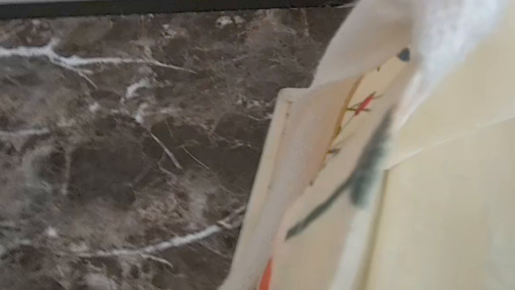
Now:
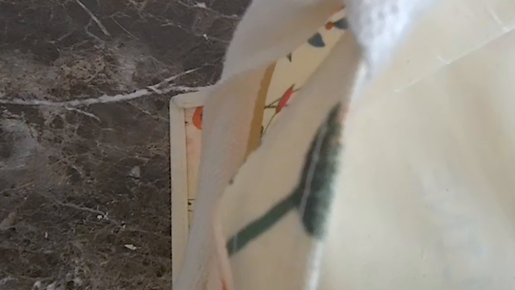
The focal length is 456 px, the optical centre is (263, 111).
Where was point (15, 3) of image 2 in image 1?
[98, 148]
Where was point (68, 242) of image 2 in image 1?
out of view
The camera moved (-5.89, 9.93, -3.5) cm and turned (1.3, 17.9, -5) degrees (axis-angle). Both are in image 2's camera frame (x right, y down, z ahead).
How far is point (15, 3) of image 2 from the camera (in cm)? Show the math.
Same point in image 1: (98, 148)
Lens distortion: small, but non-square pixels can throw off triangulation
Depth by eye ≈ 35.9 cm
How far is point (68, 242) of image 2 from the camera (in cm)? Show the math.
Same point in image 1: out of view, so can't triangulate
Depth by eye ≈ 29.1 cm
